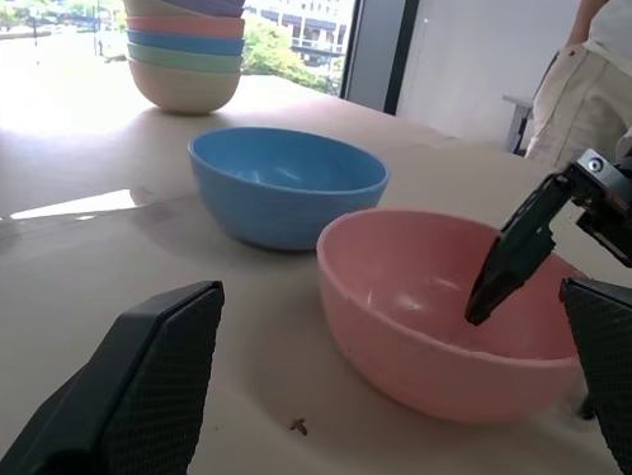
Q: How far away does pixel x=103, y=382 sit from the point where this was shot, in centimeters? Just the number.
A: 6.5
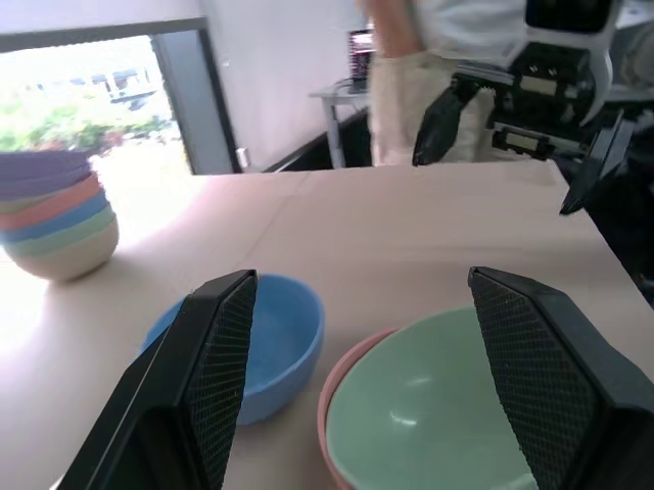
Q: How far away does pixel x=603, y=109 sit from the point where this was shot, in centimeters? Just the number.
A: 21.5
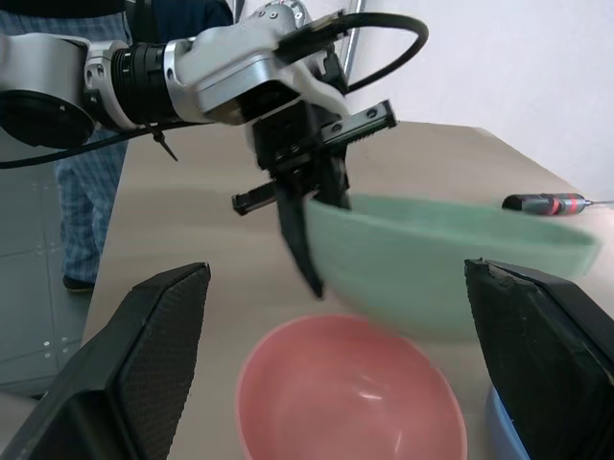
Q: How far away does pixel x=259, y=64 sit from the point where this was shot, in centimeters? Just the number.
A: 19.1
